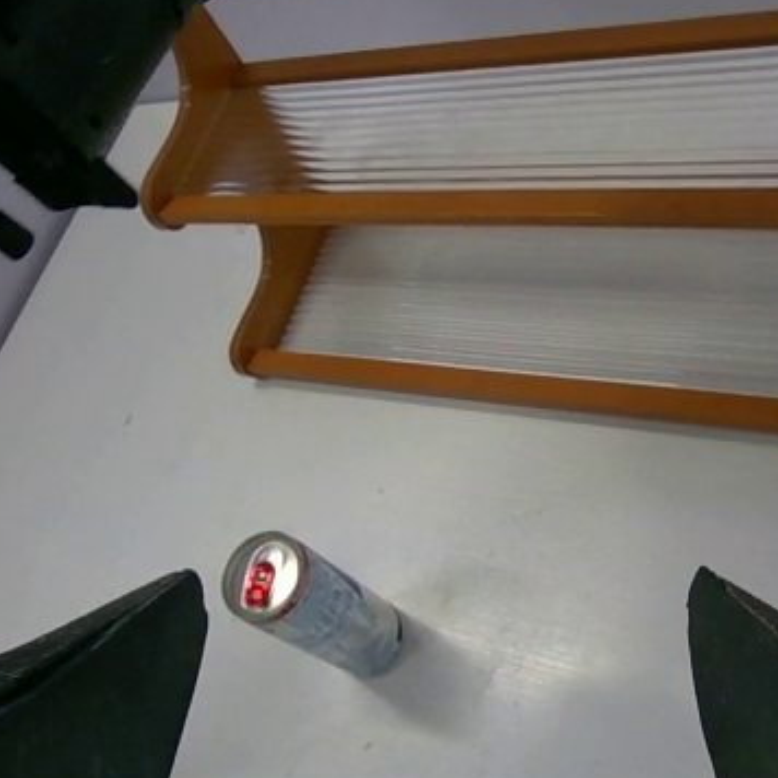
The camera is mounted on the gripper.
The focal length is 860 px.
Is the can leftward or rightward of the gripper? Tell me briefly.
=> Confirmed: left.
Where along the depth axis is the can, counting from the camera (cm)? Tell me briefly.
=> Maybe 45.8 centimeters.
